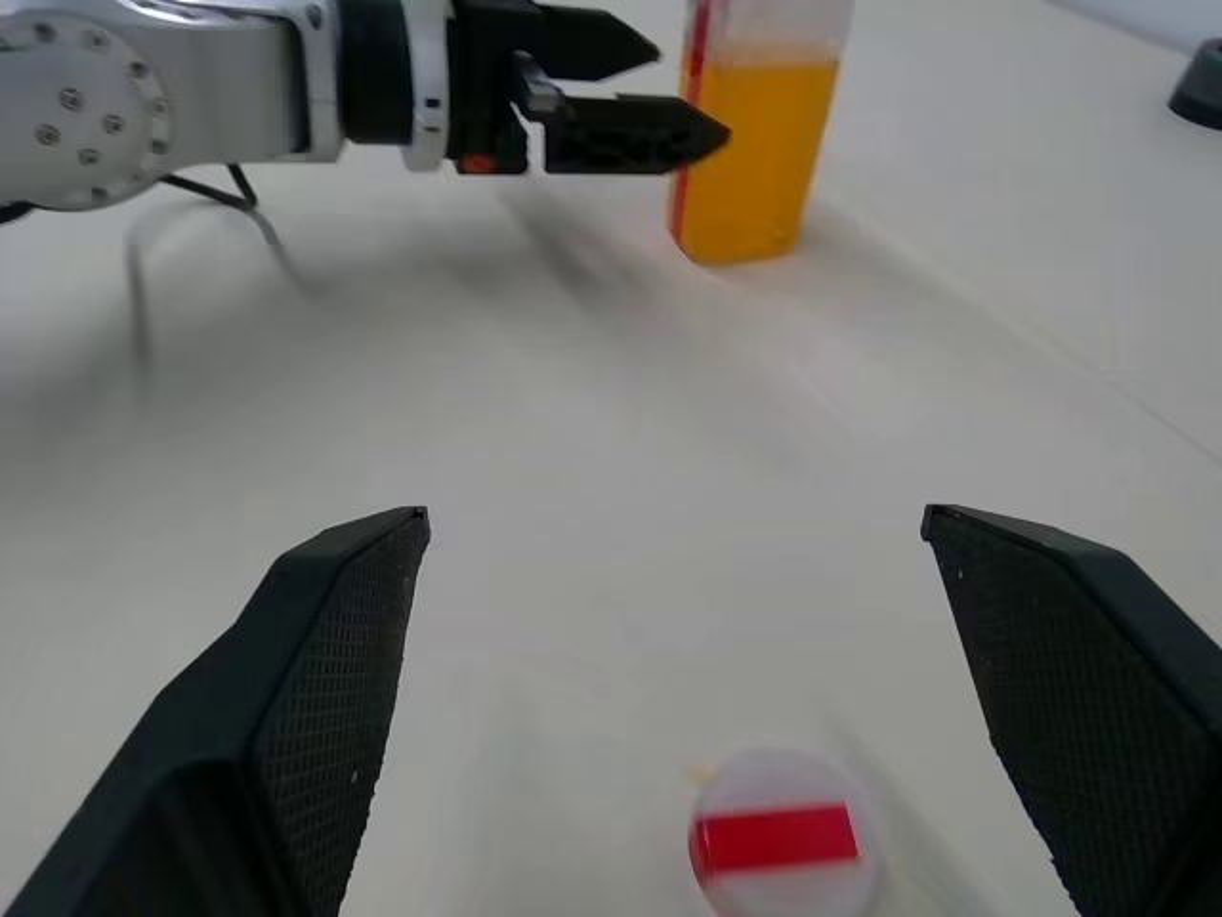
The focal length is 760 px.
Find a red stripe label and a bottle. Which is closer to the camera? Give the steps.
Red stripe label: at (787, 839), depth ≈ 16.6 cm
Bottle: at (760, 62), depth ≈ 29.2 cm
Comparison: 16.6 < 29.2
Answer: red stripe label
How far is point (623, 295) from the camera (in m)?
0.328
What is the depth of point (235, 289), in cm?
32.1
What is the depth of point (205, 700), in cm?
6.0
